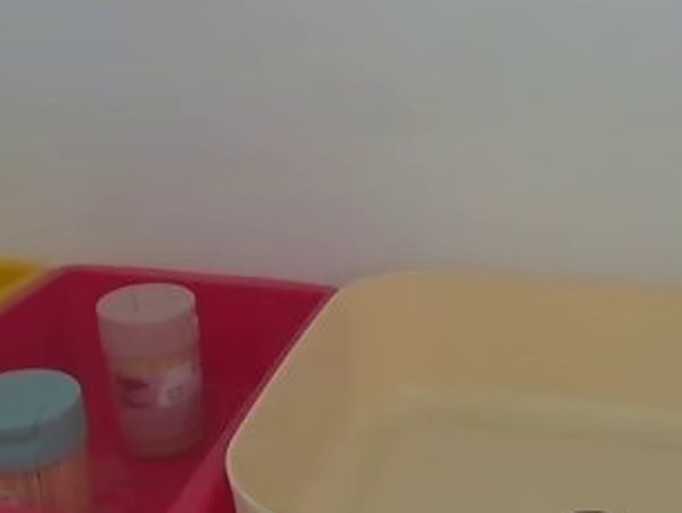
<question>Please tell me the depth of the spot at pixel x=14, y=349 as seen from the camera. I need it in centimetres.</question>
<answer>47.2 cm</answer>
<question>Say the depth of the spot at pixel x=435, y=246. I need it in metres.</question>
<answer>0.523 m</answer>
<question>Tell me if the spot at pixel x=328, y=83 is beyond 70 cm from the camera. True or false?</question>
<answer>false</answer>
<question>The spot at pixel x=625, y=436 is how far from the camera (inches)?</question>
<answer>18.1 in</answer>
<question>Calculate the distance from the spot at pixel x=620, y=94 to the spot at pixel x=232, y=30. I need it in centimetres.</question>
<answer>21.7 cm</answer>
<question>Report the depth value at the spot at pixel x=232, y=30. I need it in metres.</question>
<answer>0.514 m</answer>
